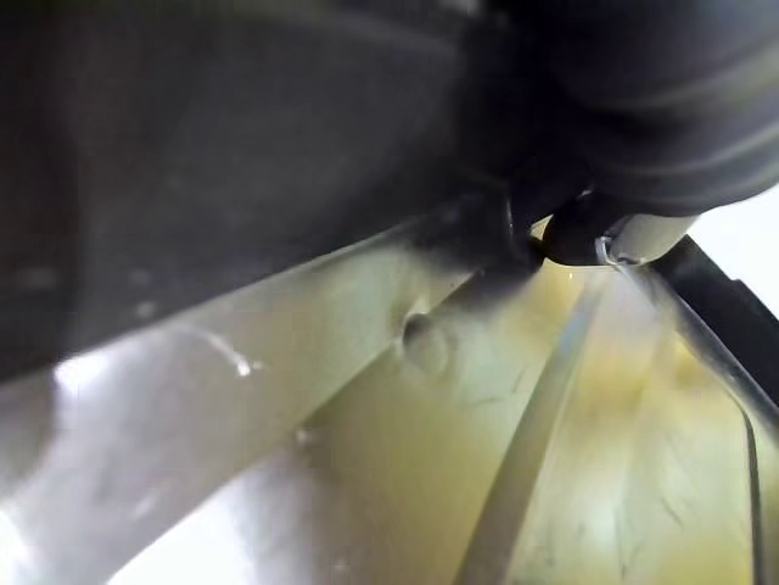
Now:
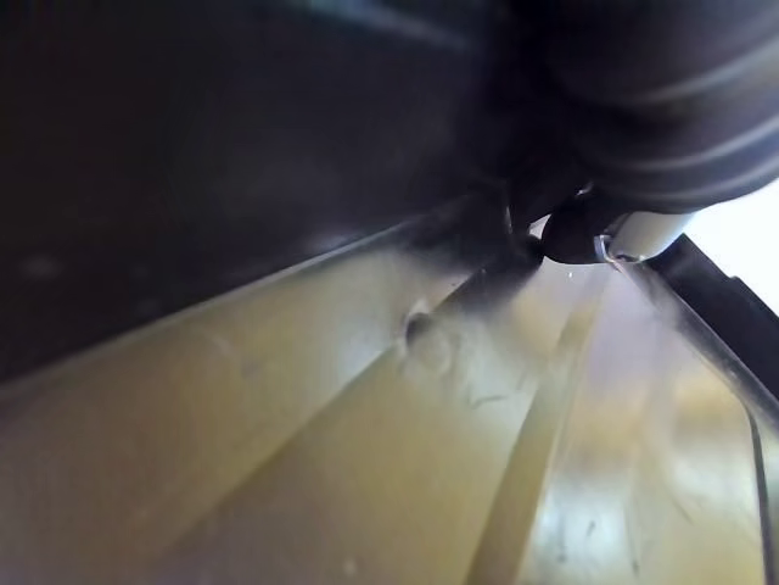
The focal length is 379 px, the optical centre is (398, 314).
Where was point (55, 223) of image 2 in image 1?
on the gripper
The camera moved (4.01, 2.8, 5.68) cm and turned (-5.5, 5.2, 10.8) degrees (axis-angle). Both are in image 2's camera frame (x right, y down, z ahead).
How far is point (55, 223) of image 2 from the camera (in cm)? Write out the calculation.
In image 1: it moves with the camera, so can't triangulate
Estimated depth ≈ 6.0 cm
